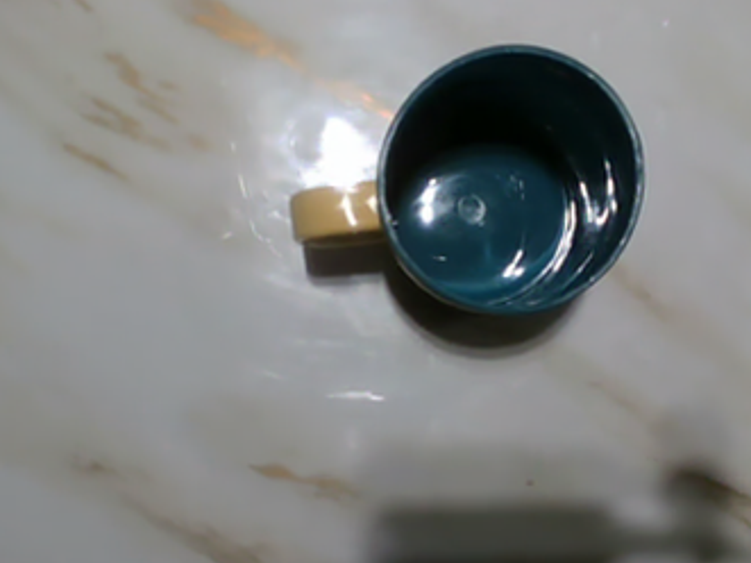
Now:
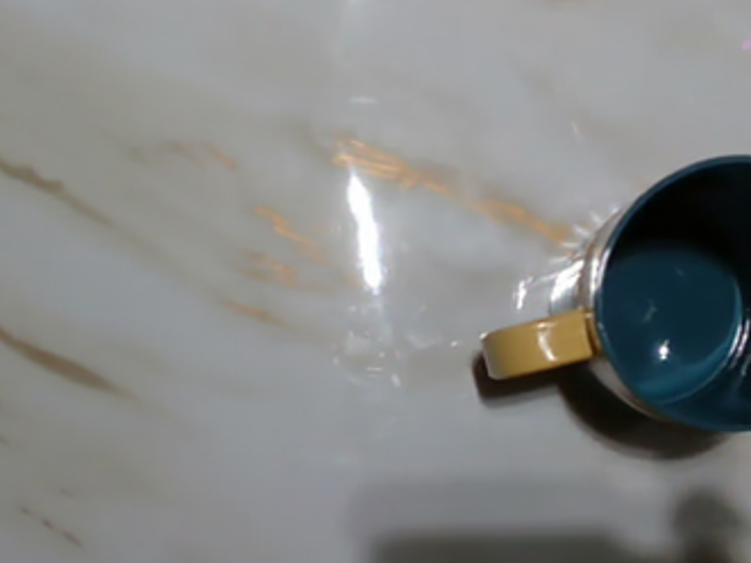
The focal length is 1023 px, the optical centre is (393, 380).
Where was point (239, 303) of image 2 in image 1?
[82, 148]
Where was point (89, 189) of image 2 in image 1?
out of view
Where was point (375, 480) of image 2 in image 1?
[194, 339]
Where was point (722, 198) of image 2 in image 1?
[539, 98]
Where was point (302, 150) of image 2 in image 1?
[162, 6]
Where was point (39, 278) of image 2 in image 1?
out of view
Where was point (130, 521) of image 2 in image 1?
out of view
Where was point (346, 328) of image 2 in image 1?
[184, 187]
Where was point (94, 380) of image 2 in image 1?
out of view
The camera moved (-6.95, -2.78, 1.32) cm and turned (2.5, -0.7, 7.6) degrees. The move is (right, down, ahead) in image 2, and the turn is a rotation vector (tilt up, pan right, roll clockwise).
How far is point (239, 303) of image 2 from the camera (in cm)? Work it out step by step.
Same point in image 1: (82, 148)
Lens distortion: small
With the camera's turn undone = (82, 148) rotated by (-2.5, 0.7, -7.6) degrees = (73, 237)
Parallax in x = 73 - 239 = -166 px
Pixels from centre = 73 - 393 = -320 px
Depth = (focal length · move right - pixels from centre · move ahead) / parallax = (1023 · (-6.95) - (-320) · 1.32) / (-166) = (-7109.85 - (-422.4)) / (-166) = -6687.45 / (-166) = 40.3 cm
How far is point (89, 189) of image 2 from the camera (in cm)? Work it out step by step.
Same point in image 1: out of view, so can't triangulate
Estimated depth ≈ 40.6 cm
